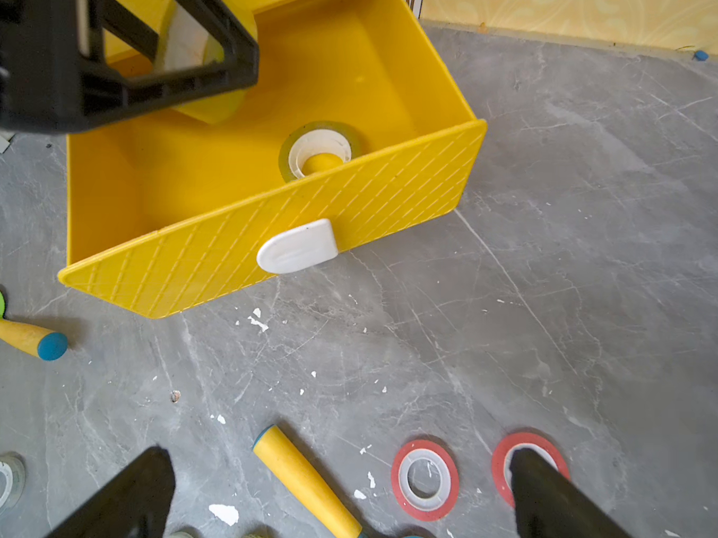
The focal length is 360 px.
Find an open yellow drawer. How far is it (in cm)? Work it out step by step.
Position in the image: (198, 256)
Edges: (68, 239), (446, 70)
Span in the image = sqrt((446 - 68)^2 + (239 - 70)^2) = 414 px
True span: about 18.3 cm
Depth = focal length * true span / span in the image = 360 * 18.3 / 414 = 15.9 cm
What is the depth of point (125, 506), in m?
0.077
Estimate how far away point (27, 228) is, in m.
0.427
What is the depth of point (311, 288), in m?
0.357
